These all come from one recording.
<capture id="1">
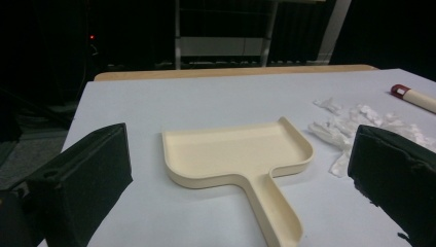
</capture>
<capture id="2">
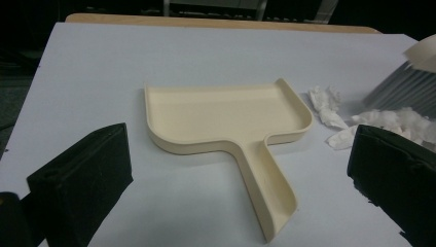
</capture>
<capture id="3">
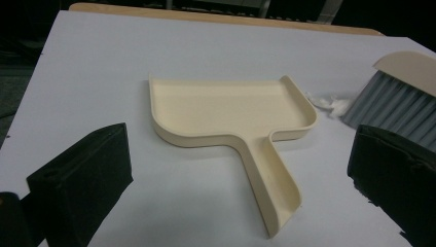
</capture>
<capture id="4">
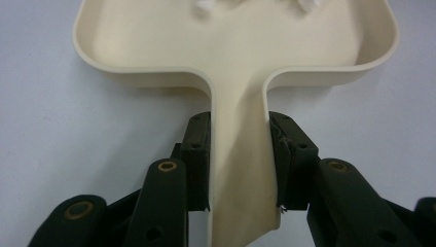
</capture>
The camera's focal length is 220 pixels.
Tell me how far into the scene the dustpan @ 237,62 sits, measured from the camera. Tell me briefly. 0.124 meters or so.
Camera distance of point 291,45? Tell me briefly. Around 0.128 meters.
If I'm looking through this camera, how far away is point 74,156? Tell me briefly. About 0.134 meters from the camera.
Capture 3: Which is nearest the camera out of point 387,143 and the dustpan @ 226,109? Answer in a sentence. I'd say point 387,143.
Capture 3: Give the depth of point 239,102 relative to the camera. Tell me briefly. Around 0.256 meters.
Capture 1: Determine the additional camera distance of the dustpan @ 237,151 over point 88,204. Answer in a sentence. The dustpan @ 237,151 is 0.207 meters farther back.
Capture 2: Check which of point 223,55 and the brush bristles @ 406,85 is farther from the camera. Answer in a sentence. I'd go with point 223,55.
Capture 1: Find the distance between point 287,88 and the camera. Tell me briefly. Depth: 0.453 meters.
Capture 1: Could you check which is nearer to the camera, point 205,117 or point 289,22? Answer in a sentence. Point 205,117 is the nearer one.
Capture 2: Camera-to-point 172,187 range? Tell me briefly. Around 0.177 meters.
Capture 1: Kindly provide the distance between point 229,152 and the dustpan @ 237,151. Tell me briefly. Estimated: 0.010 meters.
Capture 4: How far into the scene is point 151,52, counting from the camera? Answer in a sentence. Its depth is about 0.129 meters.
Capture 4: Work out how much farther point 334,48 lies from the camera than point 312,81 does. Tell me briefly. Around 0.021 meters, I think.
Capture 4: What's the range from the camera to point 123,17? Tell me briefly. Approximately 0.139 meters.
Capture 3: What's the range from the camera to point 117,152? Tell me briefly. Somewhere near 0.078 meters.
